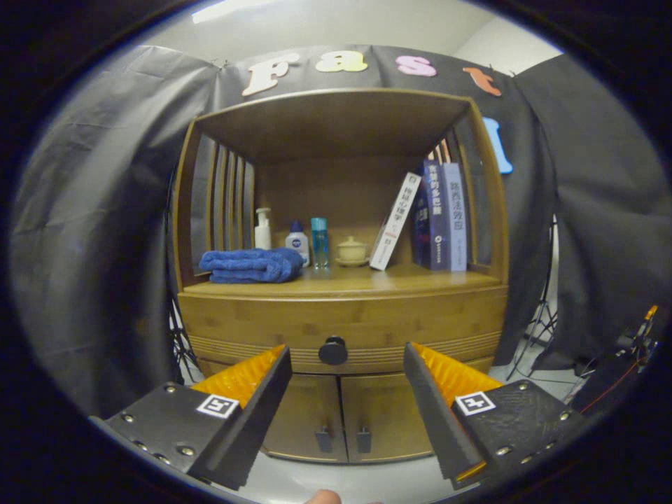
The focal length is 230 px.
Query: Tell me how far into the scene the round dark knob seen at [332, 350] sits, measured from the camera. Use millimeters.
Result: 263 millimeters or so.
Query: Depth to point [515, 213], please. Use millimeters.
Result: I'd say 663 millimeters.
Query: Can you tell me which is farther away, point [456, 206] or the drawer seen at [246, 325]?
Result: Point [456, 206], by depth.
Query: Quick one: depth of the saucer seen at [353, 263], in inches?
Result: Around 22.2 inches.
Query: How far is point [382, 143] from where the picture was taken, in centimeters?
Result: 56.1 centimeters from the camera.
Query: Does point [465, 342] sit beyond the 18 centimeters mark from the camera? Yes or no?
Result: Yes
